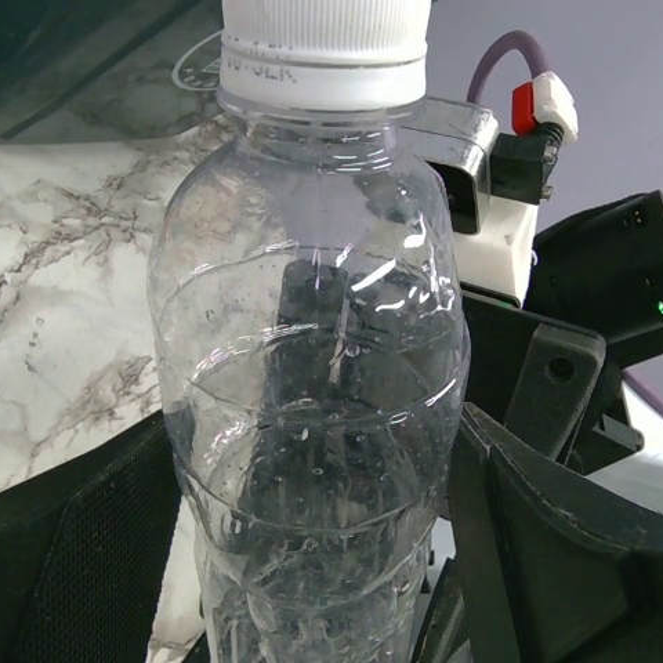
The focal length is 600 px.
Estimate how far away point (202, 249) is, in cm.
9.7
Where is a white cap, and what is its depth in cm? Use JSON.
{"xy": [326, 49], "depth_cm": 8.7}
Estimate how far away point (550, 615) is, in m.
0.07
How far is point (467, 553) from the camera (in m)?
0.12
